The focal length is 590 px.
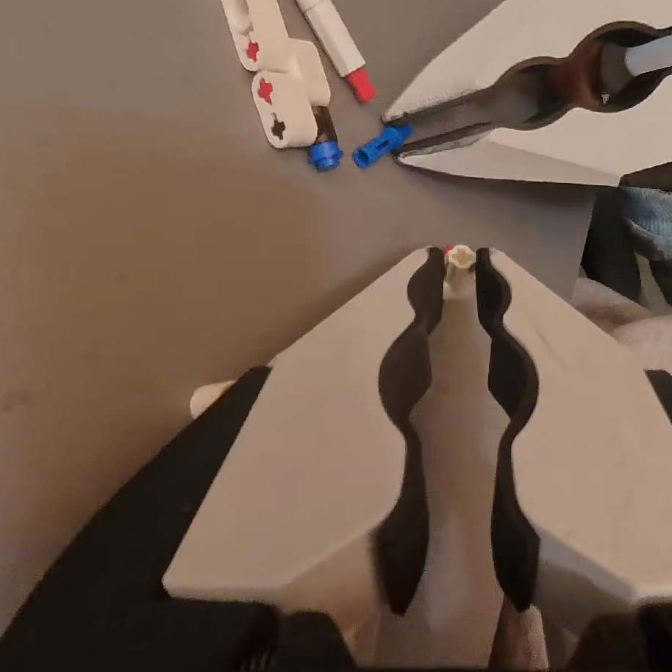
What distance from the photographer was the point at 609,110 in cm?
14.9

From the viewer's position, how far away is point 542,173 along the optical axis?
15.6 cm

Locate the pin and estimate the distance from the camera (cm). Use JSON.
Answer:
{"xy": [377, 147], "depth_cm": 15.1}

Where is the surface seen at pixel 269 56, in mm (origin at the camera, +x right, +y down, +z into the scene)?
(-11, -58, 126)

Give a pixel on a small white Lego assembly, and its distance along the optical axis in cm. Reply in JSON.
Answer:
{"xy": [265, 25], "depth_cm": 12.5}

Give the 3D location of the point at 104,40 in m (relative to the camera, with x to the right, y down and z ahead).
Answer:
(-0.036, -0.050, 0.110)

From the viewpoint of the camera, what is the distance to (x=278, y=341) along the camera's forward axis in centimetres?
12.6

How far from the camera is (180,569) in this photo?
0.07 meters

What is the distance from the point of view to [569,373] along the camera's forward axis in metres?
0.09

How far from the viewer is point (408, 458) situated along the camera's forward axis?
0.261 ft

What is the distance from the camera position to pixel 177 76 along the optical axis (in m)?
0.12

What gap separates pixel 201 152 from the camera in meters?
0.12
